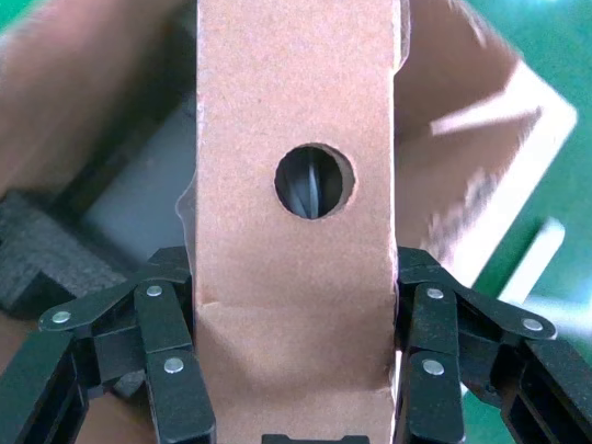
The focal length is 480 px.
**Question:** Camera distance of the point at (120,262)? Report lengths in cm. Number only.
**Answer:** 53.0

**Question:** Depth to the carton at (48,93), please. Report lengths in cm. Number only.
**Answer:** 35.4

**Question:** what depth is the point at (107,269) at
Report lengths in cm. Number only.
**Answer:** 42.0

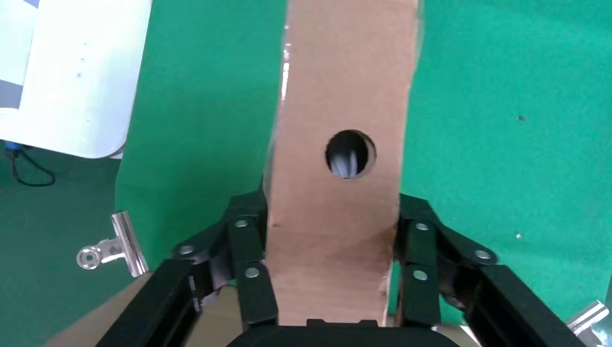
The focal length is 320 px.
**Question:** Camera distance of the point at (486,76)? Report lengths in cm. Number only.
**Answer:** 29.6

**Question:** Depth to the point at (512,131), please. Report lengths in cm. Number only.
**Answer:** 29.5

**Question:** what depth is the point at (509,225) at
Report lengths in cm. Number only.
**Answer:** 29.4

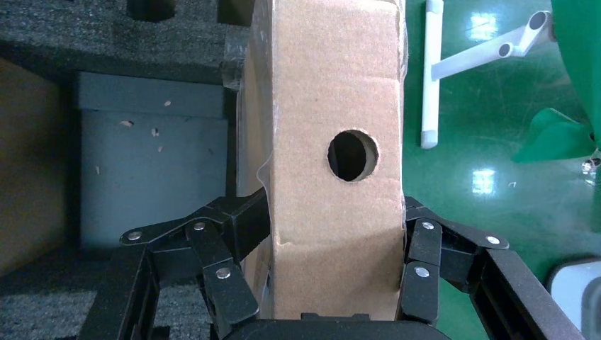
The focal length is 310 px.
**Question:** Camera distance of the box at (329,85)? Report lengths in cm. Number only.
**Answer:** 11.2

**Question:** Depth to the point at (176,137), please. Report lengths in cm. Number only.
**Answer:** 39.3

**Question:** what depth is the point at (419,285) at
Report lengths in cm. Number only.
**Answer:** 8.5

